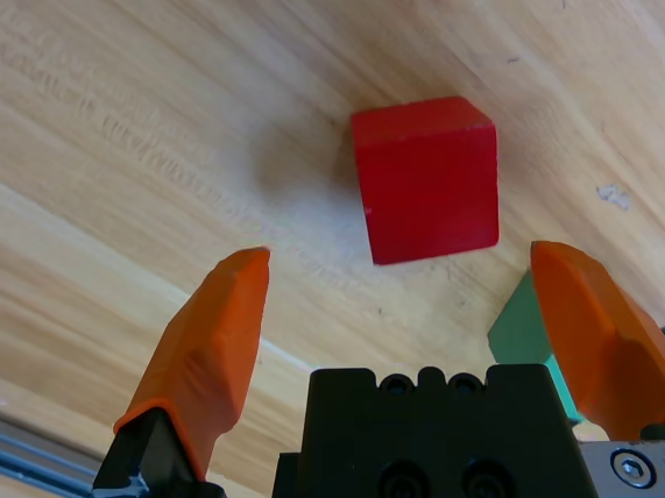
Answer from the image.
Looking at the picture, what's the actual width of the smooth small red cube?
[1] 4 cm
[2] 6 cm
1
